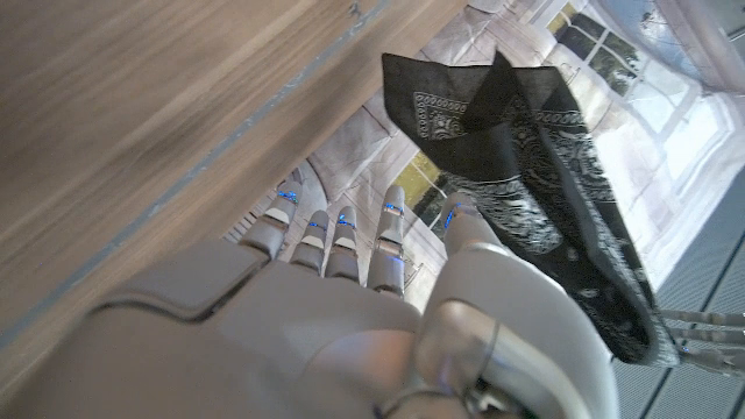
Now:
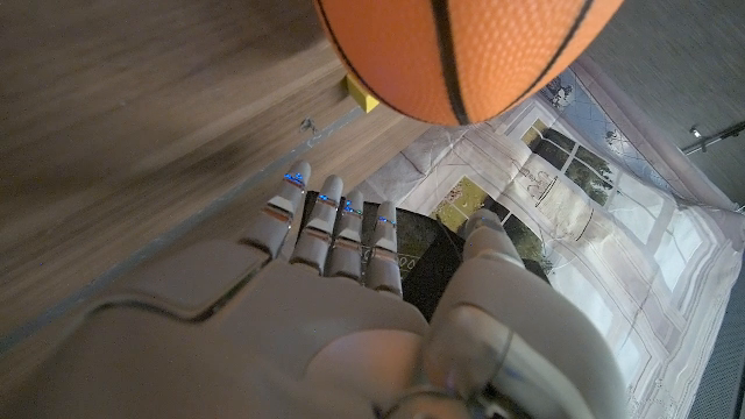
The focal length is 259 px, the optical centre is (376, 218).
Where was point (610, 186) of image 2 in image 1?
[634, 75]
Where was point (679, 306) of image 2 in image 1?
[678, 191]
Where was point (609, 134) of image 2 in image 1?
[645, 16]
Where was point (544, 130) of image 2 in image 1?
[572, 16]
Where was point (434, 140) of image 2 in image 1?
[455, 34]
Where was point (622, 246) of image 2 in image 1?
[634, 136]
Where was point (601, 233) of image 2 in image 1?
[615, 124]
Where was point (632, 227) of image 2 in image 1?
[649, 117]
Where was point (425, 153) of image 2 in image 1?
[445, 49]
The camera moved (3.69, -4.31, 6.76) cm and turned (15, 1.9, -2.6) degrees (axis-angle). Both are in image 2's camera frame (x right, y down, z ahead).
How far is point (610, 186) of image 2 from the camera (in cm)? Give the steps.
Same point in image 1: (634, 75)
Lens distortion: small, but non-square pixels can throw off triangulation
Estimated depth: about 65.2 cm
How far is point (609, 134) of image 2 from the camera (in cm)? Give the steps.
Same point in image 1: (645, 16)
Lens distortion: small, but non-square pixels can throw off triangulation
Estimated depth: about 79.2 cm
